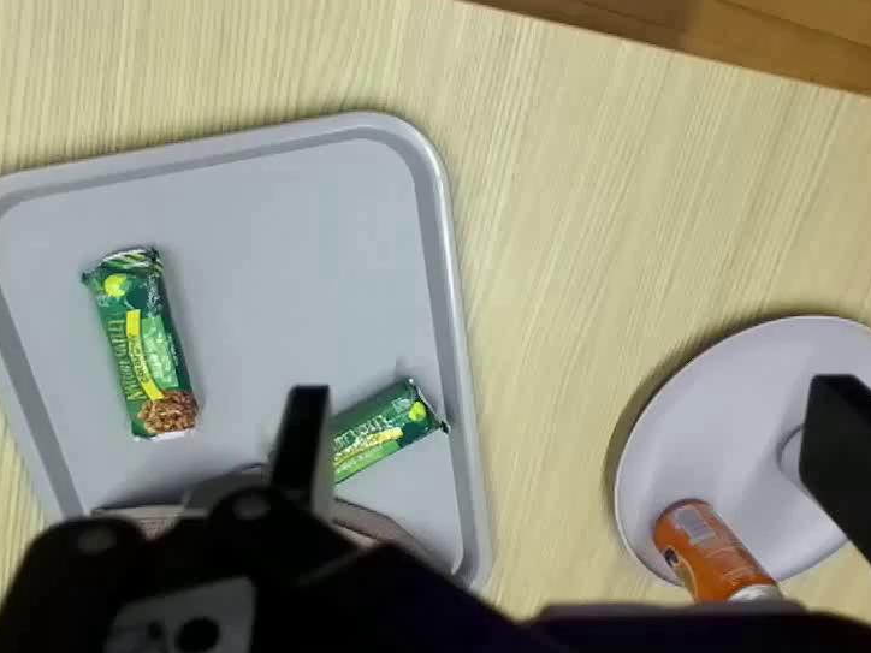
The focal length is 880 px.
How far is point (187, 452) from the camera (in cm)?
61.4
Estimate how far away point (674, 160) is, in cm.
60.1
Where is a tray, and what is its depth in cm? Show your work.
Location: (291, 214)
Edges: (1, 402), (465, 343)
Size in pixels = √((465 - 1)² + (402 - 343)²) = 468 px
Real size ≈ 30.4 cm
Depth = focal length × real size / size in pixels = 880 × 30.4 / 468 = 57.2 cm
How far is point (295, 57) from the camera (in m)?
0.524
